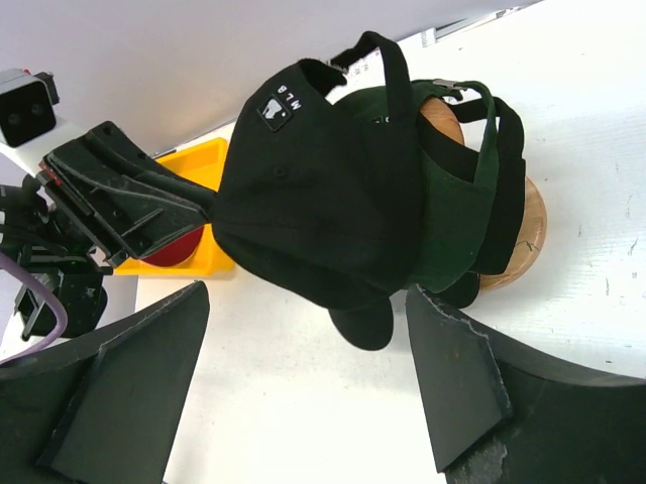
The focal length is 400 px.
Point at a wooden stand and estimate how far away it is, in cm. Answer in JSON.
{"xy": [436, 111], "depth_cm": 27.4}
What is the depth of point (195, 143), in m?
0.879
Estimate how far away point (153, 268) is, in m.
0.790
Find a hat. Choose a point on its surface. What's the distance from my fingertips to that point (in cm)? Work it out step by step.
Where the fingertips would meet: pixel (306, 292), depth ≈ 14.9 cm
Hat: pixel (317, 209), depth ≈ 24.9 cm
Ahead = object depth − fingertip depth = 24.9 − 14.9 = 10.0 cm
Right of the fingertips ≈ 0.3 cm
Down from the fingertips ≈ -4.1 cm
Total distance = √(ahead² + right² + down²) = √(10.0² + 0.3² + (-4.1)²) = 10.8 cm
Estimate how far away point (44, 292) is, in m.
0.348
